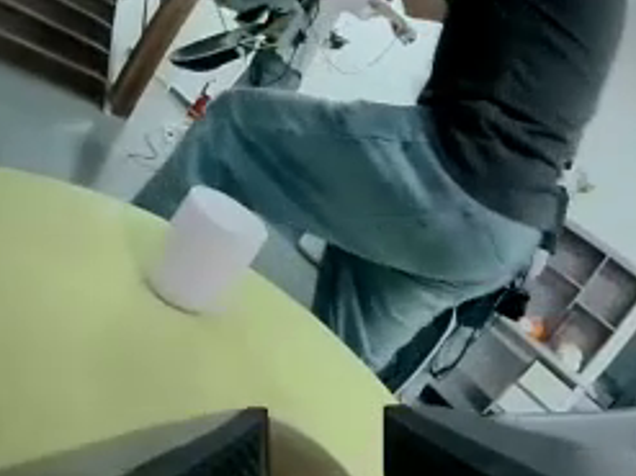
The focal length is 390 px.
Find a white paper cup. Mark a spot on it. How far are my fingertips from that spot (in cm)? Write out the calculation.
Where the fingertips would meet: pixel (357, 401), depth ~ 11.0 cm
White paper cup: pixel (207, 253), depth ~ 31.4 cm
Forward = object depth - fingertip depth = 31.4 - 11.0 = 20.4 cm
Right of the fingertips ~ -11.0 cm
Down from the fingertips ~ -2.8 cm
Total distance = sqrt(forward**2 + right**2 + down**2) = sqrt(20.4**2 + (-11.0)**2 + (-2.8)**2) = 23.3 cm
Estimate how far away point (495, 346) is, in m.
1.797
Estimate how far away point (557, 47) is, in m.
0.444
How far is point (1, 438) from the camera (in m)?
0.140
